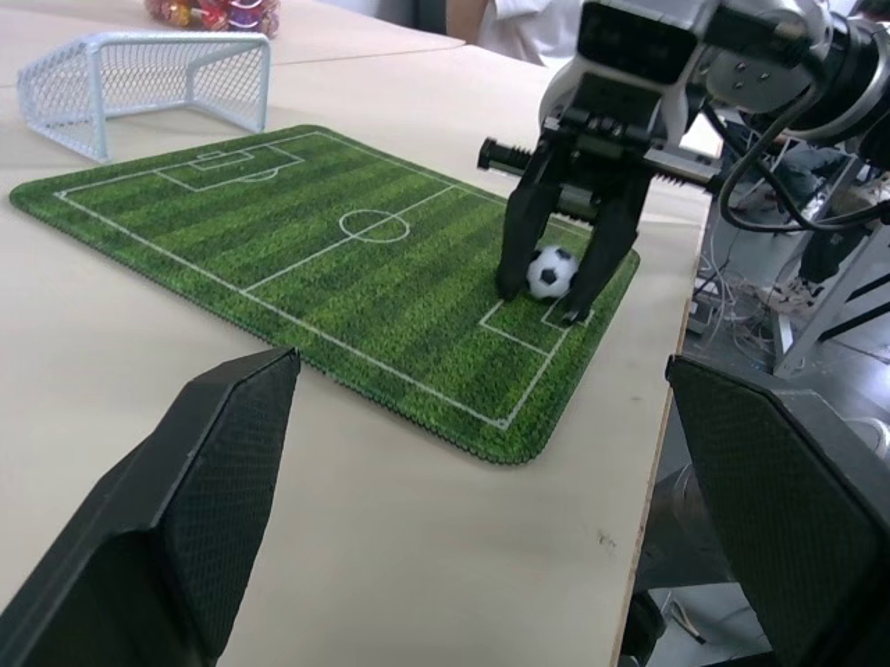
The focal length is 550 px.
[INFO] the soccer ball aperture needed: 0.021 m
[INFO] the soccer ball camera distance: 0.239 m
